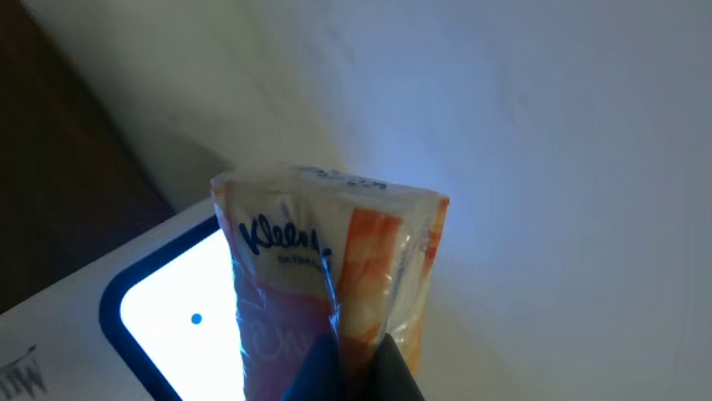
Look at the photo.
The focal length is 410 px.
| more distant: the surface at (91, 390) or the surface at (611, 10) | surface at (611, 10) |
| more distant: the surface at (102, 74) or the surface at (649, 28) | surface at (102, 74) |
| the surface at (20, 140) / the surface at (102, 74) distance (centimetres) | 6.9 |
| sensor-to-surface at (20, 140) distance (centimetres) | 19.6 |
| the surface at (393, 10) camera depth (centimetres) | 18.9 |
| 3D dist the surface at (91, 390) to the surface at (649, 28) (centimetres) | 24.3 |
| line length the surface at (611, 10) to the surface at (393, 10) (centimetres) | 9.1 |
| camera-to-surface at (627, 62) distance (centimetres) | 17.1 |
